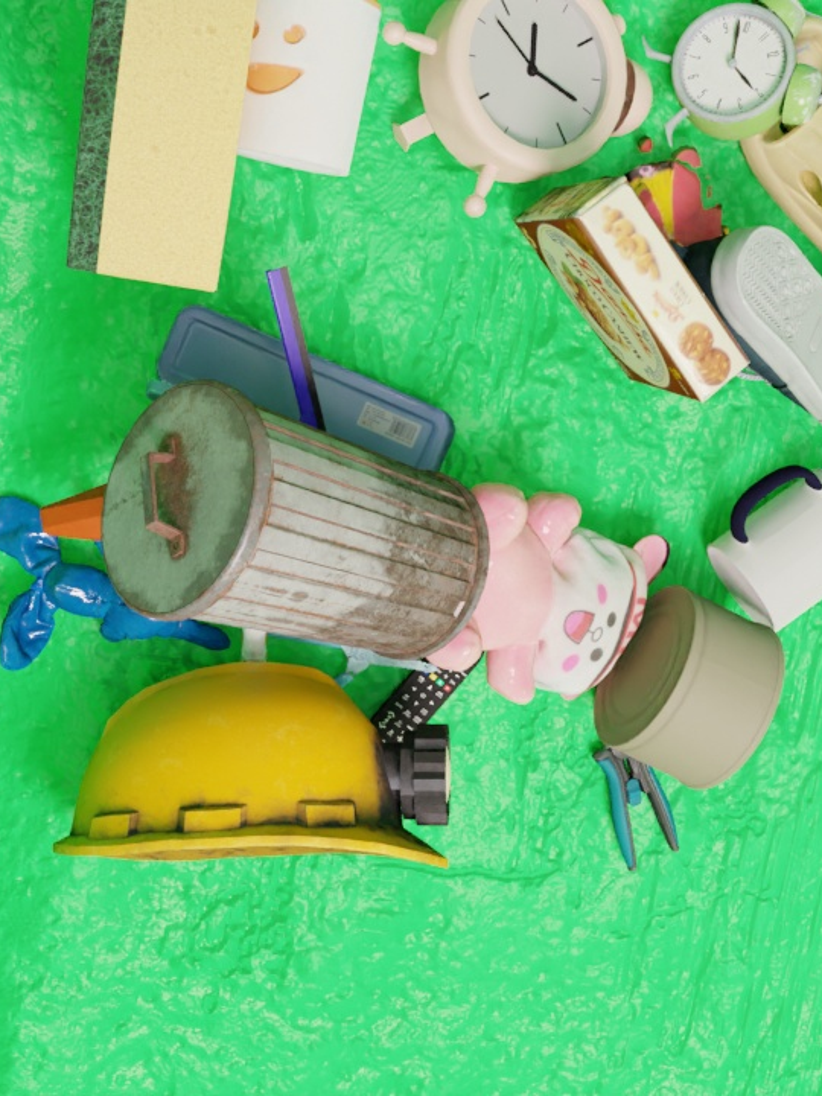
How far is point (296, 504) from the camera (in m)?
0.737
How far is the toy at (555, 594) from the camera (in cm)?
94.5
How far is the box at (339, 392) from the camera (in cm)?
92.3
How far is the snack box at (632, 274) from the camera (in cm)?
91.0
